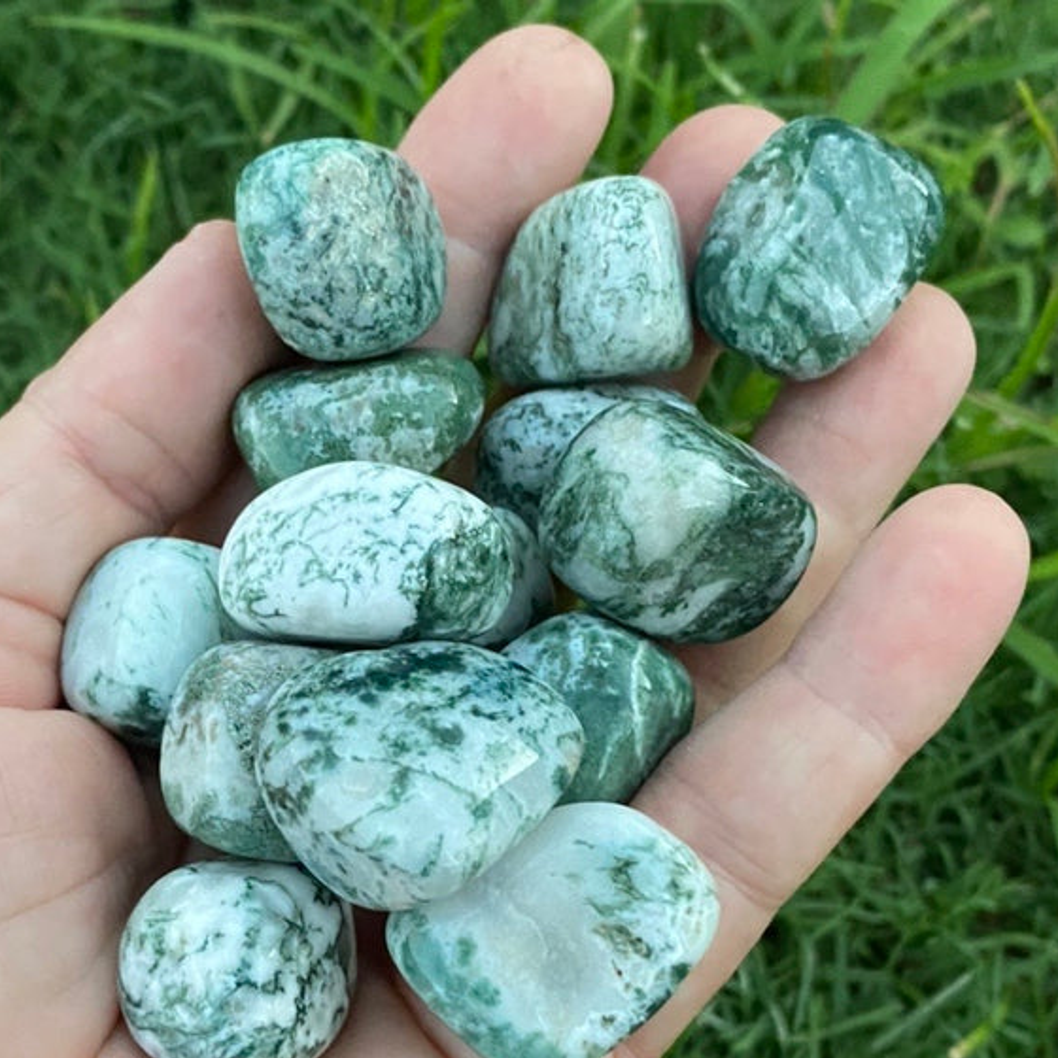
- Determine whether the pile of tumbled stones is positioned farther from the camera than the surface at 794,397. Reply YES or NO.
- NO.
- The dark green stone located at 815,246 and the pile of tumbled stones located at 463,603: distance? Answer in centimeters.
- 6.2 cm.
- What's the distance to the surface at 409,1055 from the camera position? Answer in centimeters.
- 26.3 cm.
